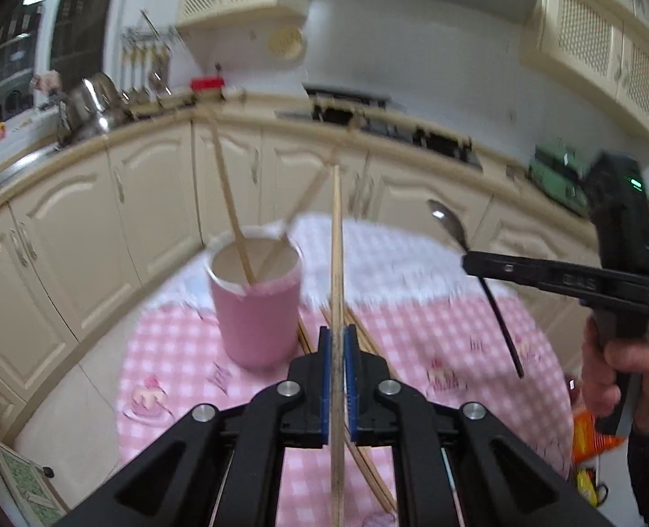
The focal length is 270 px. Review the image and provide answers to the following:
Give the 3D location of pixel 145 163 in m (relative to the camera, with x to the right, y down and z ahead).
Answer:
(-0.722, -0.403, 0.876)

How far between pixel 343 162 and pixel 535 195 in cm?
66.5

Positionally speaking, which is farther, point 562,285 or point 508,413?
point 508,413

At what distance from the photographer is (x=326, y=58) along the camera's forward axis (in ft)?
3.723

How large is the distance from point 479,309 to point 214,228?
1262mm

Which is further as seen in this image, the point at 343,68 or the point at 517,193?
the point at 343,68

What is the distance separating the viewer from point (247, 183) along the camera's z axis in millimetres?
1062

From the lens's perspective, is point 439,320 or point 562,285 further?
point 439,320

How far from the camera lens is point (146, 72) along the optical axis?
1.027 metres

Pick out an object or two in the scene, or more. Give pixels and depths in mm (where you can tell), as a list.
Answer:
- pink checked tablecloth (186,359): 243 mm
- dark spork (497,314)
- pink cup (257,308): 200 mm
- single wooden chopstick (336,252): 161 mm

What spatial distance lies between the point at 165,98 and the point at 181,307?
4.999 ft

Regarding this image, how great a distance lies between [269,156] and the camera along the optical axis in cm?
95.1

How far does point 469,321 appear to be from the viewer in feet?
1.108

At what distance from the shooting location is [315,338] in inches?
11.52

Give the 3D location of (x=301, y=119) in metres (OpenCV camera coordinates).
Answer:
(-0.087, -0.521, 0.893)

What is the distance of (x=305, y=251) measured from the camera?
1.342 ft

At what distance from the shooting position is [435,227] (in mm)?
830

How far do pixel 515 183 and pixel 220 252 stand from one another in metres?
0.943
